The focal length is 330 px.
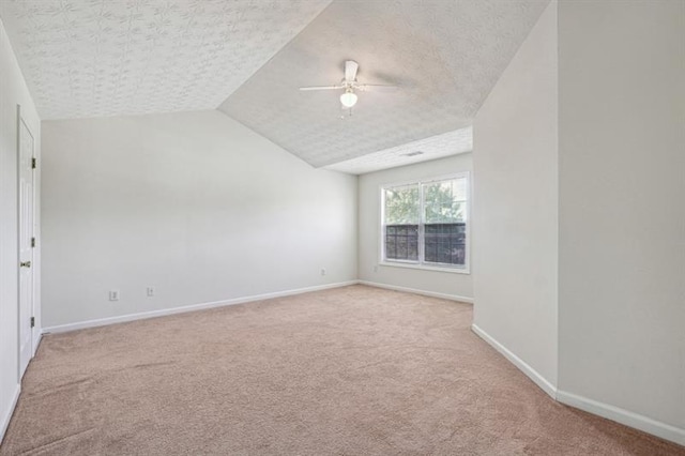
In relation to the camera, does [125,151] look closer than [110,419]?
No

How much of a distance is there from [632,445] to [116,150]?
5587 millimetres

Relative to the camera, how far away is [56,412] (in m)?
2.14

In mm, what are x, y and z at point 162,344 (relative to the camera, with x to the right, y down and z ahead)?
(-1877, 1208, 3445)

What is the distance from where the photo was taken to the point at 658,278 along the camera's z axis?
1.88 metres

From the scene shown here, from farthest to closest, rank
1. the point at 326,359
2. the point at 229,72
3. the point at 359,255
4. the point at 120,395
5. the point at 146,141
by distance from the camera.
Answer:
the point at 359,255 → the point at 146,141 → the point at 229,72 → the point at 326,359 → the point at 120,395

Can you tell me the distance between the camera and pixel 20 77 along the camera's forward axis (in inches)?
103

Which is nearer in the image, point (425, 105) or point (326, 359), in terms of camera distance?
point (326, 359)

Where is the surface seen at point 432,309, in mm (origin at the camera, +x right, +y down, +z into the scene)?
(1325, 1200, 4852)

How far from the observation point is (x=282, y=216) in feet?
19.6

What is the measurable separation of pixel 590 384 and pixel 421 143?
3.54 meters

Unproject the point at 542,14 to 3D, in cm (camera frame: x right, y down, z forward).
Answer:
(145, -155, 240)

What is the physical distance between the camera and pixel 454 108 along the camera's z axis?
3.76 m

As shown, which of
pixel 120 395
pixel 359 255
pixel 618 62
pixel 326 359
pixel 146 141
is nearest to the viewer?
pixel 618 62

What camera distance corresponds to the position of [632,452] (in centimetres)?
173

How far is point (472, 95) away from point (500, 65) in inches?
19.4

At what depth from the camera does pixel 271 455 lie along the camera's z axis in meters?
1.72

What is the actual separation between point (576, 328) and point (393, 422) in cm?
133

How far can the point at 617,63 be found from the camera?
2.01 meters

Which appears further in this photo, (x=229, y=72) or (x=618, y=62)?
(x=229, y=72)

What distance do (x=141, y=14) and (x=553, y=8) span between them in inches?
113

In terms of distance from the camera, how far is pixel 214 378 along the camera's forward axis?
2.64 m

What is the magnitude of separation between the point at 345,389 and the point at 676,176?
2423 millimetres
